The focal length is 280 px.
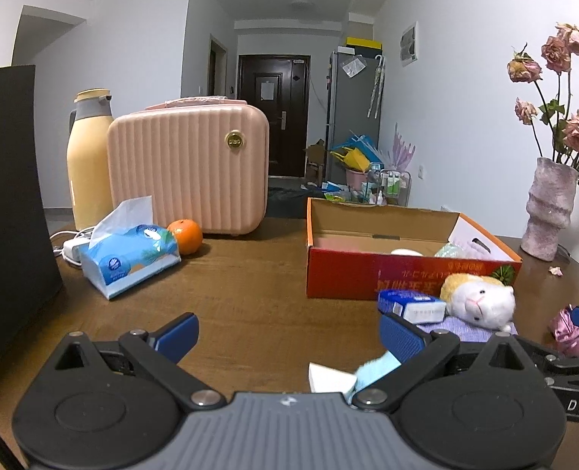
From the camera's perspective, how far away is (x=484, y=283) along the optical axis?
0.246m

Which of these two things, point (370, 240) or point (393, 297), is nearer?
point (393, 297)

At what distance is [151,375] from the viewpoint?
0.065 metres

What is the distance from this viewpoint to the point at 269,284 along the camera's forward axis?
380 millimetres

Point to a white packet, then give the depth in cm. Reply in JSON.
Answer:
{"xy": [329, 377], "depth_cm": 21.0}

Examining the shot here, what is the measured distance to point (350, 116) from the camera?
2.787m

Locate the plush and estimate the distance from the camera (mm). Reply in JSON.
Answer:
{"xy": [481, 299], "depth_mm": 224}

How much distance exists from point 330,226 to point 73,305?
1.524 ft

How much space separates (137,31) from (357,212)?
299.6 centimetres

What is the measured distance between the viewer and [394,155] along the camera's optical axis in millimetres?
2345

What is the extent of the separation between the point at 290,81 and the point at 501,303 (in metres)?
4.745

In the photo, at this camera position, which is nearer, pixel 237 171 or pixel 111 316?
pixel 111 316

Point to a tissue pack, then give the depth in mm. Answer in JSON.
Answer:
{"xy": [130, 254], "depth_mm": 334}

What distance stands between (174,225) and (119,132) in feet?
0.691

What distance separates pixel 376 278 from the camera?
13.18 inches

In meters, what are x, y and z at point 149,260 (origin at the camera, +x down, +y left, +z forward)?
(0.034, 0.192, 0.356)

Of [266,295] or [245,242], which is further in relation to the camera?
[245,242]

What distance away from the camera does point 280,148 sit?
4.647 m

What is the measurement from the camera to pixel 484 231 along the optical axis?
1.410 ft

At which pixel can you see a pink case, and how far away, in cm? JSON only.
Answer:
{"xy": [189, 166], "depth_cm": 45.4}

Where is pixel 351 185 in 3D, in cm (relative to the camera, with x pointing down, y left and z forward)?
(-49.2, -61.3, 276.4)

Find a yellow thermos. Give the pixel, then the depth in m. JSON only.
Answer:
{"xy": [88, 159], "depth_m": 0.456}
